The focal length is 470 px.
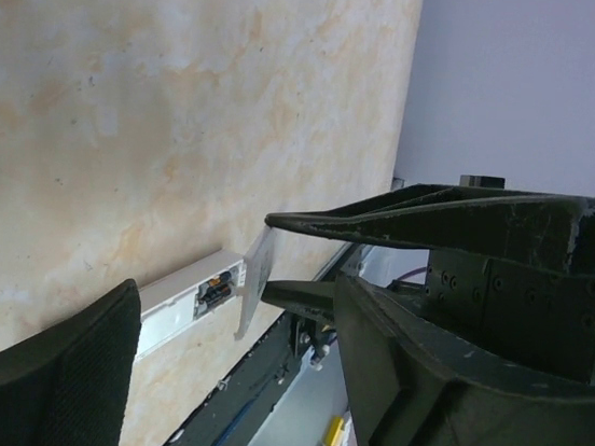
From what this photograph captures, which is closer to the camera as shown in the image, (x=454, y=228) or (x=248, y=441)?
(x=454, y=228)

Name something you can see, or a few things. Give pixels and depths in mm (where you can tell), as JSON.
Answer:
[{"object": "remote", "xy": [183, 298], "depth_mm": 264}, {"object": "cover", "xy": [256, 282]}]

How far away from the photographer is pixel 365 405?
120mm

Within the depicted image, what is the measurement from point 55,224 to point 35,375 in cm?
14.4

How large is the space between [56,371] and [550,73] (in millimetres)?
741

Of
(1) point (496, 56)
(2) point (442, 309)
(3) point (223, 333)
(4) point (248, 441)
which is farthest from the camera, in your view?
(1) point (496, 56)

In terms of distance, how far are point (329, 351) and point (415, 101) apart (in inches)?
16.09

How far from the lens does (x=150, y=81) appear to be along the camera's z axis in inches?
8.91

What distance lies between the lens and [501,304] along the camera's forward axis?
17.7 cm

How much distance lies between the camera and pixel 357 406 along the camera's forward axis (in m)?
0.128

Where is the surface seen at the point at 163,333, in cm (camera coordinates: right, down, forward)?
(-7.5, 6.2, 25.2)

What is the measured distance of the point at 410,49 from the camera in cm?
64.6

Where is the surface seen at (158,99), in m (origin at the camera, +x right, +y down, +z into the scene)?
(-0.072, -0.064, 0.235)

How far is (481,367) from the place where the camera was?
9.5cm

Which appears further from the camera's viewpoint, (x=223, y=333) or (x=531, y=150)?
(x=531, y=150)

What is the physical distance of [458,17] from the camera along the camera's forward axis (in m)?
0.685

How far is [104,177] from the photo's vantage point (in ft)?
0.704

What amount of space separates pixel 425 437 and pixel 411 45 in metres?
0.643
